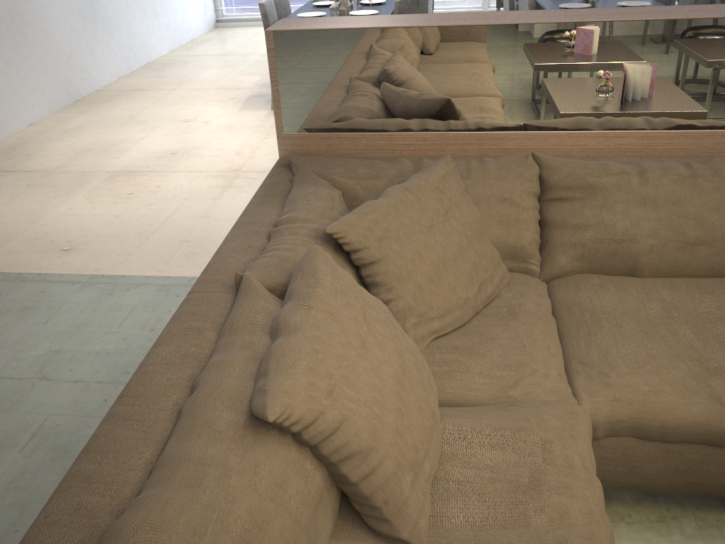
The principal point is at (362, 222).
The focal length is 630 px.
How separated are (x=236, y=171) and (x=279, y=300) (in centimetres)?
249

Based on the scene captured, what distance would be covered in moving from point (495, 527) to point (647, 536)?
2.04 ft

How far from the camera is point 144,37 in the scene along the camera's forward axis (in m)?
6.42

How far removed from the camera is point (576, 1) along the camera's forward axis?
4598mm

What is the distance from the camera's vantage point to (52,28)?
4.93 m

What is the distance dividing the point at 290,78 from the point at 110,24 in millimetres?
4592

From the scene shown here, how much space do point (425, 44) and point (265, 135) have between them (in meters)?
2.49

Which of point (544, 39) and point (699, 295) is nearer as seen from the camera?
point (699, 295)

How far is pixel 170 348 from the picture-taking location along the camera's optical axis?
1.13 meters

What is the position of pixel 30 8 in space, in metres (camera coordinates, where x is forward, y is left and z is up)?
(4.67, 2.47, 1.59)

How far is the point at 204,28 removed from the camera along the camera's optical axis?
315 inches

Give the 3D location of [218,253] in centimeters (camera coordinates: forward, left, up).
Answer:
(144, 33, -7)

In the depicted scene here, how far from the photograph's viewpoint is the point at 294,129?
2.00m

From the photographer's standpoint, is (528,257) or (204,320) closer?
(204,320)

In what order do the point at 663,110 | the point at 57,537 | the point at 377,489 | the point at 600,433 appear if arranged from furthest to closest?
the point at 663,110 > the point at 600,433 > the point at 377,489 > the point at 57,537

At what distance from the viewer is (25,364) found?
211 centimetres

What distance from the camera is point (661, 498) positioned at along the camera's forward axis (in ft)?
4.99

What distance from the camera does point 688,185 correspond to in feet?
5.36

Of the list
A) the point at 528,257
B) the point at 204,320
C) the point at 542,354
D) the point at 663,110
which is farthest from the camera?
the point at 663,110

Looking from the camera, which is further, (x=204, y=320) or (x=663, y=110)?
(x=663, y=110)

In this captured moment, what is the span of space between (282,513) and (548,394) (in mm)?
677

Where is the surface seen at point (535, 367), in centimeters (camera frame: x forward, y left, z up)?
(137, -38, -32)

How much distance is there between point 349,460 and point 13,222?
9.14 ft
